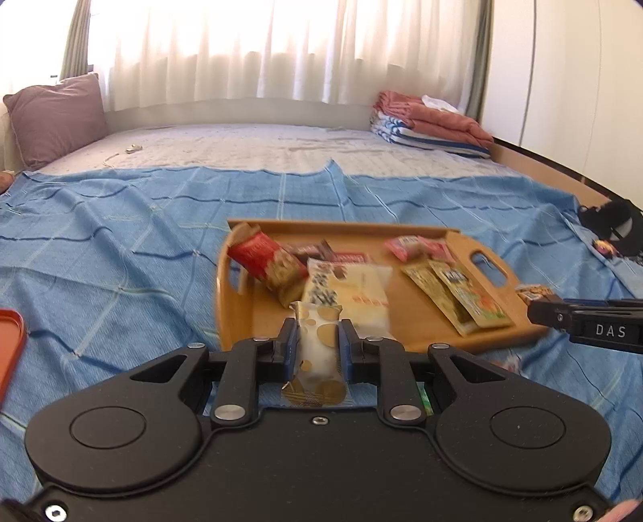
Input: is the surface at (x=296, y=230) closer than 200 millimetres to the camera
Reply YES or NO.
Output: NO.
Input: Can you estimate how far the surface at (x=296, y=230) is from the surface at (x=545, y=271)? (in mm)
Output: ~429 millimetres.
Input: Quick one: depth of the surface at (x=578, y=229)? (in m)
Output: ~0.570 metres.
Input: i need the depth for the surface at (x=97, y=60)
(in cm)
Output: ~104.4 centimetres.
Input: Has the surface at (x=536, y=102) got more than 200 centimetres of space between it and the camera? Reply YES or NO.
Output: NO.
